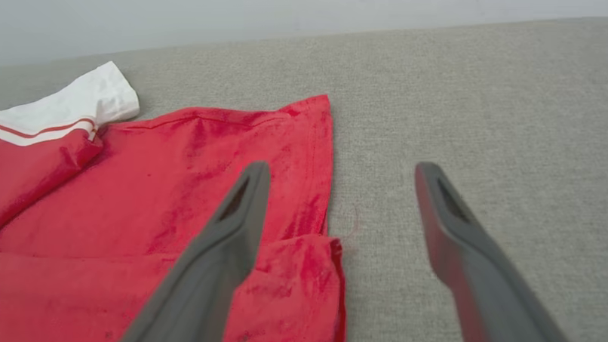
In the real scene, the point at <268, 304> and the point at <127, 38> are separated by 60.6 centimetres, point to point.
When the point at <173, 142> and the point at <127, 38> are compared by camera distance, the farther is the point at <127, 38>.
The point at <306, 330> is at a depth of 16.6 centimetres.
